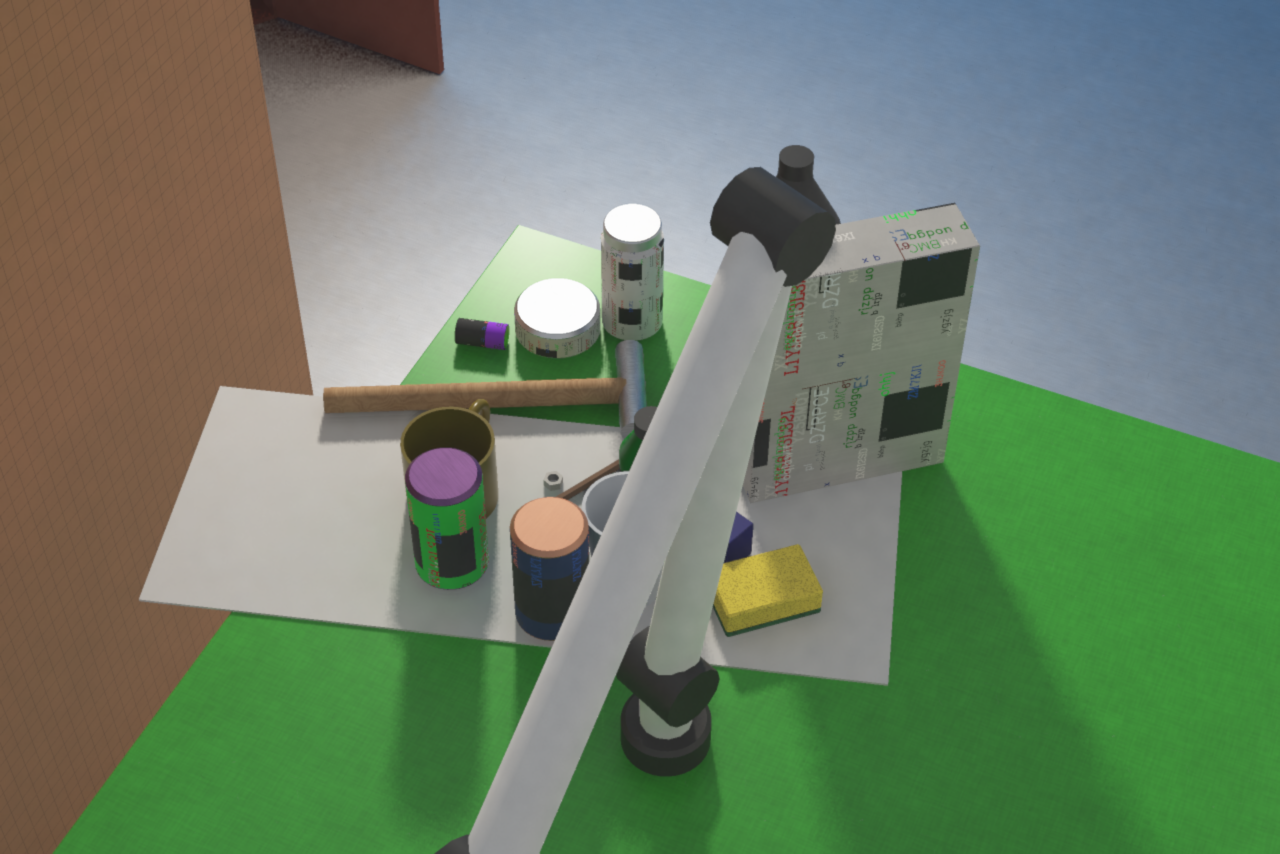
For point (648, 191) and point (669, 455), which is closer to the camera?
point (669, 455)

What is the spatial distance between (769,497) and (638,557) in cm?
61.7

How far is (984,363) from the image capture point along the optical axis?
301.1cm

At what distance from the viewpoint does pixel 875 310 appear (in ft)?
5.728

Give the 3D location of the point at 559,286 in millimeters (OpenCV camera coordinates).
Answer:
(-80, -139, 2038)

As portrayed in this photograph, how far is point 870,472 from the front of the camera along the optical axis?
1905 mm

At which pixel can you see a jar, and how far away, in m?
(632, 272), 1.961 m

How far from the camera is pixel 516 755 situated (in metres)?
1.252

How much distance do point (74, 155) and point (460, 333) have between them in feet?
1.308

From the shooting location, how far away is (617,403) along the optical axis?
1969 millimetres

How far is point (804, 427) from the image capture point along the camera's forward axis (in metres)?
1.832

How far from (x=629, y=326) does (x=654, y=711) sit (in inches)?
19.66

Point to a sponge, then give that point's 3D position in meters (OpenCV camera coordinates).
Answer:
(766, 590), at (0.110, 0.142, 1.782)

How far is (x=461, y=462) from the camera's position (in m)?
1.759

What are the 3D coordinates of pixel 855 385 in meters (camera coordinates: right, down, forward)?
(0.190, -0.037, 1.809)

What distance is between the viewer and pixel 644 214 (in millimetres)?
1962

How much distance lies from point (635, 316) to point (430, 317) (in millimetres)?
1113

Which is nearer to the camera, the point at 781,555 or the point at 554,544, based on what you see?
the point at 554,544

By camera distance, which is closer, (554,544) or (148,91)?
(554,544)
